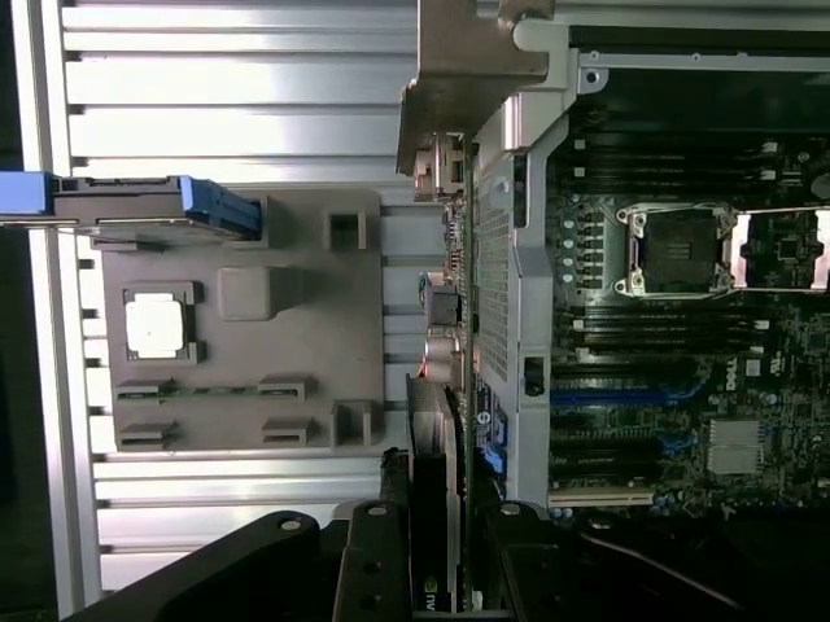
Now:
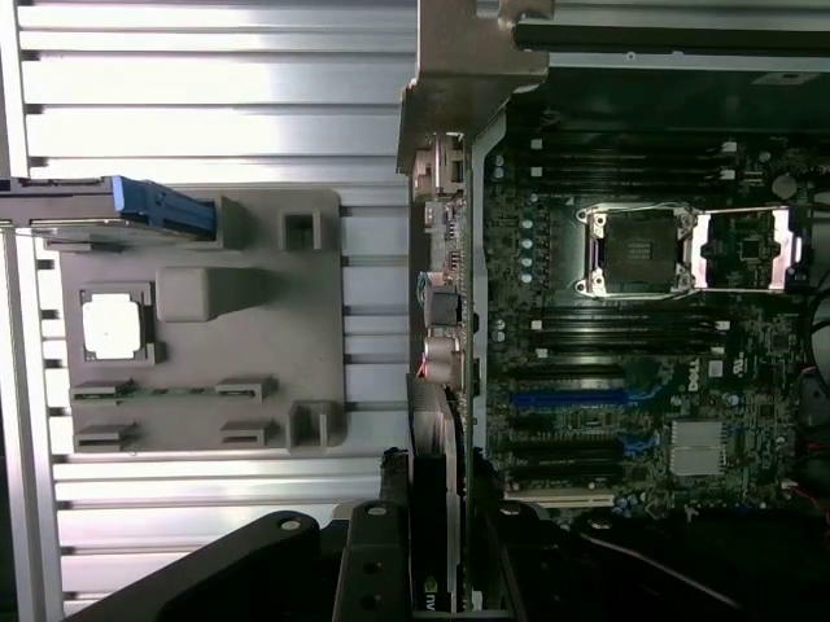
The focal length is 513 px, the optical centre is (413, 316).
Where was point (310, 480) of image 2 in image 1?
[354, 479]
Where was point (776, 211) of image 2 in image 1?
[819, 211]
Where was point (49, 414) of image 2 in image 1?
[90, 413]
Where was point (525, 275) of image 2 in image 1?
[566, 274]
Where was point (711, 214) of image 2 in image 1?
[751, 214]
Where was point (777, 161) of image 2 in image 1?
[815, 161]
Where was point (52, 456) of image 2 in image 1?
[92, 455]
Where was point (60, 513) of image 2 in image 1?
[99, 512]
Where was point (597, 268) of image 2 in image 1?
[636, 268]
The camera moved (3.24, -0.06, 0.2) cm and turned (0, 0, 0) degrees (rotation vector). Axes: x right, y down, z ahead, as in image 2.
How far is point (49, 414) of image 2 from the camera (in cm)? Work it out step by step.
In image 1: (90, 413)
Lens distortion: small
With the camera's turn undone = (90, 413) rotated by (0, 0, 0) degrees = (90, 413)
Parallax in x = 90 - 49 = 41 px
Pixels from centre = 90 - 413 = -323 px
Depth = (focal length * move right - pixels from centre * move ahead) / parallax = (513 * 3.24 - (-323) * 0.2) / 41 = (1662.12 - (-64.6)) / 41 = 1726.72 / 41 = 42.1 cm
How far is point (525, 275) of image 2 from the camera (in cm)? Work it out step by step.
In image 1: (566, 274)
Lens distortion: small
With the camera's turn undone = (566, 274) rotated by (0, 0, 0) degrees = (566, 274)
Parallax in x = 566 - 525 = 41 px
Pixels from centre = 566 - 413 = 153 px
Depth = (focal length * move right - pixels from centre * move ahead) / parallax = (513 * 3.24 - 153 * 0.2) / 41 = (1662.12 - 30.6) / 41 = 1631.52 / 41 = 39.8 cm
